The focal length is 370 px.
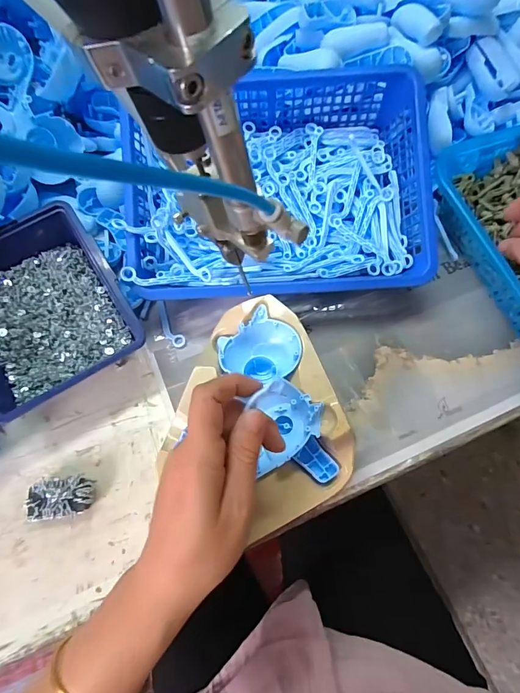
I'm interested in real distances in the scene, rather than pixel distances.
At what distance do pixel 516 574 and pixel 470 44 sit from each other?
1.099 metres

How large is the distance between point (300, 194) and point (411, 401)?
237 mm

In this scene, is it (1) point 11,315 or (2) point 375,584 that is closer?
(1) point 11,315

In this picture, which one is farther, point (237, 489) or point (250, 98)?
point (250, 98)

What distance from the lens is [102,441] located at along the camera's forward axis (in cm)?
35.0

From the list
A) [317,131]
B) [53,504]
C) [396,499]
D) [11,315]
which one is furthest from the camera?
[396,499]

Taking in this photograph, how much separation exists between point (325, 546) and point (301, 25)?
57.4 centimetres

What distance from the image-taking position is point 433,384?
0.364 metres

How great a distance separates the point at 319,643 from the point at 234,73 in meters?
0.414

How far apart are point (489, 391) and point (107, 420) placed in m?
0.368

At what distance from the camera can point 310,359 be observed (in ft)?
1.070

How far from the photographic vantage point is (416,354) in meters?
0.377

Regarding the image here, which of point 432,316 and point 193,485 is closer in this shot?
point 193,485

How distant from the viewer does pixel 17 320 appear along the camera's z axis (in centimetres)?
35.5

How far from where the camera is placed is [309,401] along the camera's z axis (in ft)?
1.013

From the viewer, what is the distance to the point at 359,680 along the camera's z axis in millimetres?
315

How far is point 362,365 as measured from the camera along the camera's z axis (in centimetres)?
37.4

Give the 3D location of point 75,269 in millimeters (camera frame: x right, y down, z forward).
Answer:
(-184, -76, 372)

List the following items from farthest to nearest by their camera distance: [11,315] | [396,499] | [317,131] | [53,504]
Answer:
[396,499] > [317,131] > [11,315] > [53,504]

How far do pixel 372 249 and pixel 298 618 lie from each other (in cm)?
36.3

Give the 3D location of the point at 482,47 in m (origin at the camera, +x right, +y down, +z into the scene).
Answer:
(0.241, -0.324, 0.404)

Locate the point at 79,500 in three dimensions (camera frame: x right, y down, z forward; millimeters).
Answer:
(-154, 132, 319)

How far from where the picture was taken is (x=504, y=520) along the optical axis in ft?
3.110
